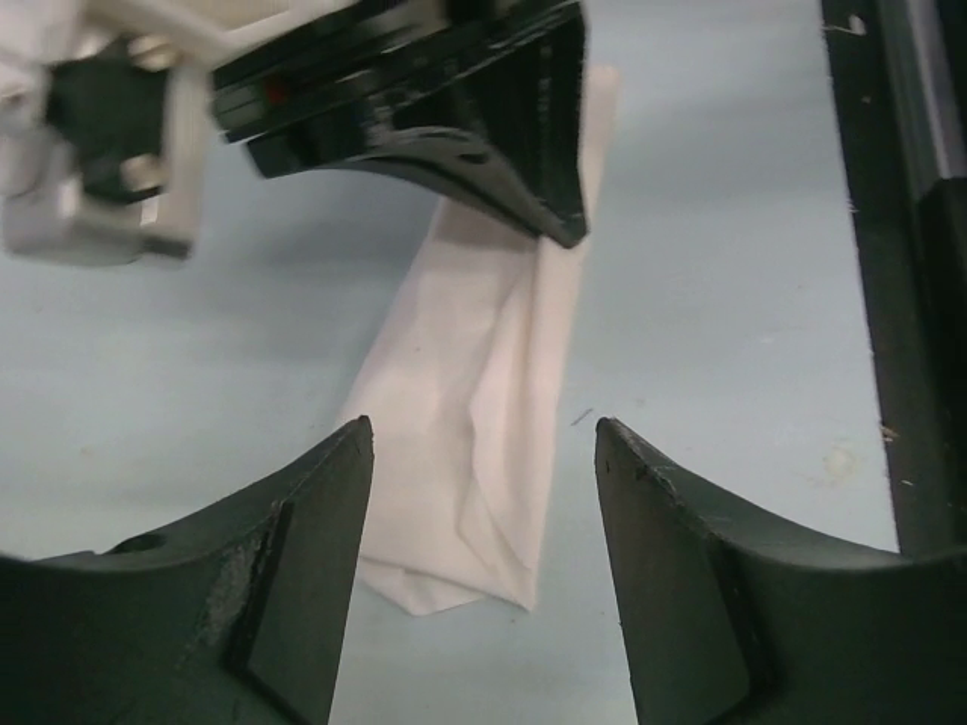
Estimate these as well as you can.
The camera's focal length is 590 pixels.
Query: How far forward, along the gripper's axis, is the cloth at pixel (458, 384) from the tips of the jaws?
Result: 65 mm.
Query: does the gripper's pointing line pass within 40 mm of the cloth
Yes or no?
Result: no
